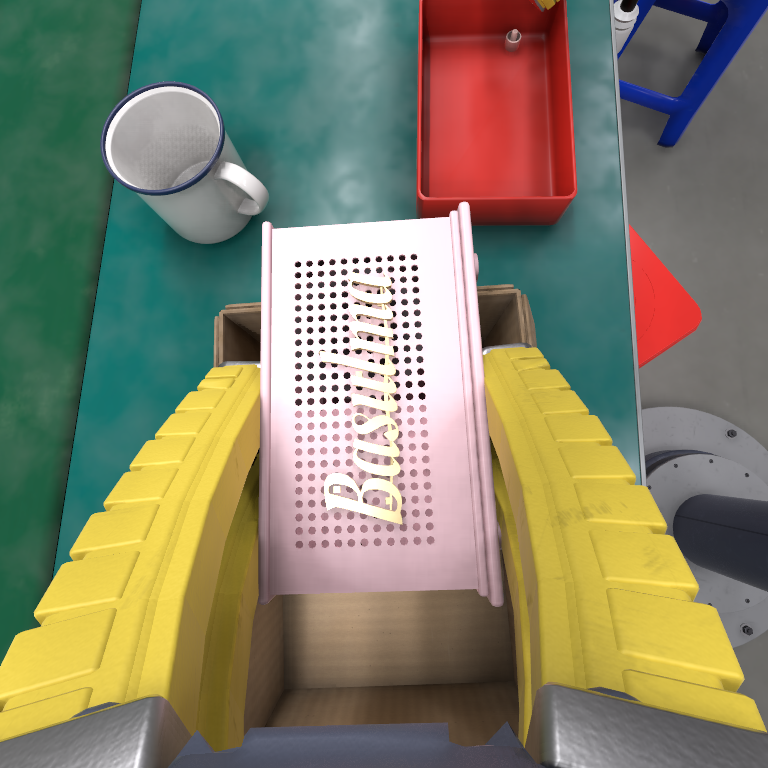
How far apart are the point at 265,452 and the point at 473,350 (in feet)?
0.217

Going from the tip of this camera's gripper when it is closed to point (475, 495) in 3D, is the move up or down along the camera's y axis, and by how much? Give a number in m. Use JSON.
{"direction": "down", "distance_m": 0.019}

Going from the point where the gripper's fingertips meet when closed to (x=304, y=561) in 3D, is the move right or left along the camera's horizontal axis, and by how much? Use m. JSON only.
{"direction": "left", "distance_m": 0.020}

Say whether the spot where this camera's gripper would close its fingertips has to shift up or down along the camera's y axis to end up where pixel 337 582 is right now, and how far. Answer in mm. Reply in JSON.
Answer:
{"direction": "down", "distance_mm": 42}

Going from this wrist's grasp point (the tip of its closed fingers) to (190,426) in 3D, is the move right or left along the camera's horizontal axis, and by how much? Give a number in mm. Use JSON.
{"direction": "left", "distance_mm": 47}

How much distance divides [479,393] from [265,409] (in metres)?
0.061

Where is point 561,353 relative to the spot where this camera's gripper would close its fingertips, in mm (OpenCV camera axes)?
(143, -35, 191)

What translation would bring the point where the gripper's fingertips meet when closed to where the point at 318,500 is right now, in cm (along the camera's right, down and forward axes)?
(-1.6, 2.1, -2.8)

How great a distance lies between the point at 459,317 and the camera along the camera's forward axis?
0.411 ft

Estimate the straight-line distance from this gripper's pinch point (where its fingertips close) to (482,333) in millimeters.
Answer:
181

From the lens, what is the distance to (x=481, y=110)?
14.75 inches

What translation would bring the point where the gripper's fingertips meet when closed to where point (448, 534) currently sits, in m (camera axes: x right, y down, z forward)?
(0.020, 0.030, -0.031)

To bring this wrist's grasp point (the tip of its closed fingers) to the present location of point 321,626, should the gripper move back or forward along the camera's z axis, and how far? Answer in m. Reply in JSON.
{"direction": "forward", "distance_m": 0.162}

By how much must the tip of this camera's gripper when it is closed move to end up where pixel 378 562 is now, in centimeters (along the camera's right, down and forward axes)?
(0.1, 3.7, -3.2)

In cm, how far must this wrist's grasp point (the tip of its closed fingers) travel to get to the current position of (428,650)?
23.9

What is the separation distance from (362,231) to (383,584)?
0.103 metres

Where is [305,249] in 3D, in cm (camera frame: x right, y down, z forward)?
(-2.5, -4.2, 13.3)

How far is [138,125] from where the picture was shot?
0.321m

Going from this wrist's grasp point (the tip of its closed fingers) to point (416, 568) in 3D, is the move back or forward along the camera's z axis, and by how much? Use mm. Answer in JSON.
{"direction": "back", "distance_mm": 32}

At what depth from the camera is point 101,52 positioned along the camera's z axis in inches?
16.22
